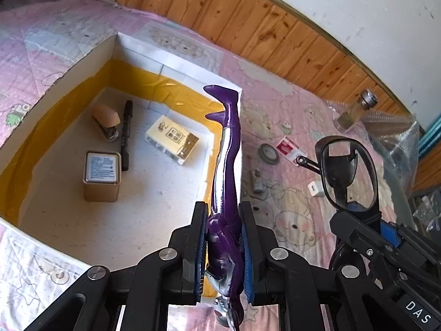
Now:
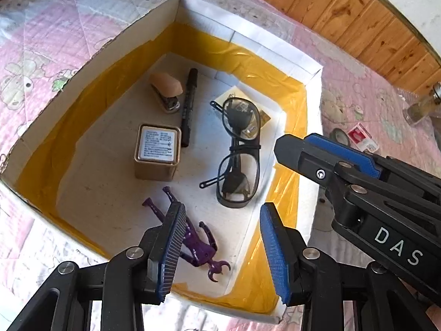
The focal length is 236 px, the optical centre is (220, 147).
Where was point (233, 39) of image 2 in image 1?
[162, 71]
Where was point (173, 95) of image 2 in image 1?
[112, 125]
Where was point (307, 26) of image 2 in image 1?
[235, 53]
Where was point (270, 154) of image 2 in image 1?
[202, 171]
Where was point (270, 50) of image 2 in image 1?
[195, 79]
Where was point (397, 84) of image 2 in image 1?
[326, 97]
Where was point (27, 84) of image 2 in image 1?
out of view
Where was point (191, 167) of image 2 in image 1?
[132, 187]
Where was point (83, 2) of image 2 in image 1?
[30, 38]
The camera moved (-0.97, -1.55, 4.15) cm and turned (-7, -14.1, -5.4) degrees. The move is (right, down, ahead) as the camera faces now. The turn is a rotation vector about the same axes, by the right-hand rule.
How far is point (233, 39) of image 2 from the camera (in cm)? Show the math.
In image 1: (162, 71)
Lens distortion: too large to triangulate
Depth by eye ≈ 30.1 cm
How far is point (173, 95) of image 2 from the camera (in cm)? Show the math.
In image 1: (112, 125)
Lens distortion: too large to triangulate
Depth by eye ≈ 29.1 cm
